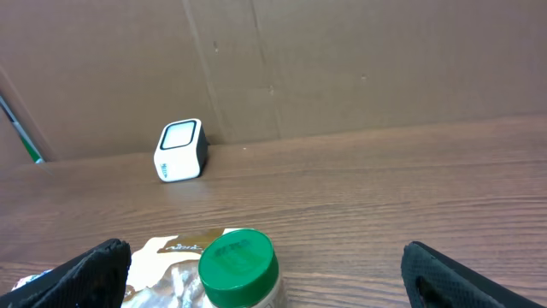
Distance of the jar at (239,265) from the lens? The depth is 22.3 centimeters.
depth from camera for the scanner at (179,150) Looks like 55.5 centimeters.
The spot at (255,162) and the spot at (385,244): which is further from the camera? The more distant is the spot at (255,162).
need distance the scanner at (179,150) to the brown cardboard wall at (343,69) Somewhere around 37.1 centimeters.
Find which of the brown cardboard wall at (343,69) and the spot at (89,294) lies farther from the camera. Farther: the brown cardboard wall at (343,69)
how far away is the spot at (273,223) from the camera in this shot It's about 39.3 centimeters away.
Report the point-to-point distance between the spot at (57,263) and the jar at (239,265). 35.5 centimeters or so.
What depth does the camera see the spot at (194,33) at? Its depth is about 59.7 centimeters.
